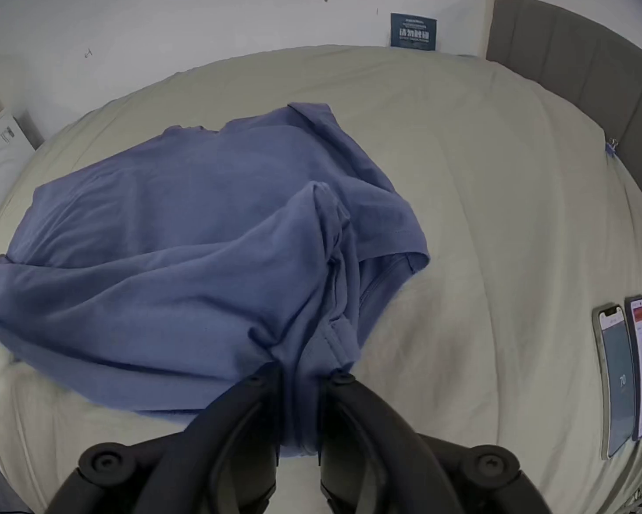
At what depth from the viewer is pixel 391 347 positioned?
136 millimetres

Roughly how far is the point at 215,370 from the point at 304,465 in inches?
2.93

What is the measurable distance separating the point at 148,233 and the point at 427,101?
386mm

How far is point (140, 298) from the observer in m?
0.139

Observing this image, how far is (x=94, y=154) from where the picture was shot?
0.315 meters

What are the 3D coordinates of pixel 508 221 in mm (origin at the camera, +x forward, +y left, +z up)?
(181, -166, 32)

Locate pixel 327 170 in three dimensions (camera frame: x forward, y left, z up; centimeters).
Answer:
(18.9, -0.6, 6.8)

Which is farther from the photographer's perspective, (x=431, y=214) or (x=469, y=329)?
(x=431, y=214)

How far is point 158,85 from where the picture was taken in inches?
21.28

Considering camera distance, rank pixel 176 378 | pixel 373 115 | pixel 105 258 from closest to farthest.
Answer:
pixel 176 378, pixel 105 258, pixel 373 115

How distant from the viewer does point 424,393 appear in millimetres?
121

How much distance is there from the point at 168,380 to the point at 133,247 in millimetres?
122

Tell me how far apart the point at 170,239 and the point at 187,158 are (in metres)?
0.109

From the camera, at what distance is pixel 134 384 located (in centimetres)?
11.8

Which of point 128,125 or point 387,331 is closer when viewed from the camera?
point 387,331

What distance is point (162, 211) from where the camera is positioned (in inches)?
7.63

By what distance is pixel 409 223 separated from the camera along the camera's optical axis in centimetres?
15.9

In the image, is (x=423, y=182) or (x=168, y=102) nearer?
(x=423, y=182)

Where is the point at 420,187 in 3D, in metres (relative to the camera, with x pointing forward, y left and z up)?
(0.202, -0.087, 0.061)

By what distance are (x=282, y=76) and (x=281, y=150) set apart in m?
0.303

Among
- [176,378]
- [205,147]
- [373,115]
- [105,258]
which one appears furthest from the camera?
[373,115]

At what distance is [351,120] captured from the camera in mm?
267

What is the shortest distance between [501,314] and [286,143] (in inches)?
8.76
